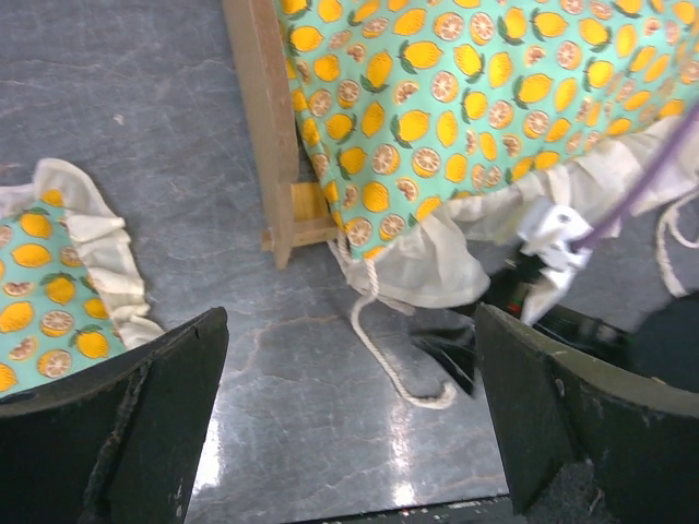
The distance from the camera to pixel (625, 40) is 32 cm.
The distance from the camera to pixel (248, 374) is 39 cm.
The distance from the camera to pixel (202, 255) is 40 cm.
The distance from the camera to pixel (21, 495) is 6 cm.
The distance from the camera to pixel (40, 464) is 6 cm.
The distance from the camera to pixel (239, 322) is 40 cm.
